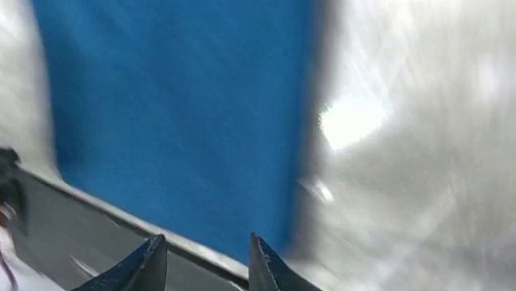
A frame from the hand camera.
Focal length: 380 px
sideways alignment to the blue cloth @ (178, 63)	1.8 cm left.
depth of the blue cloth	21.0 cm.
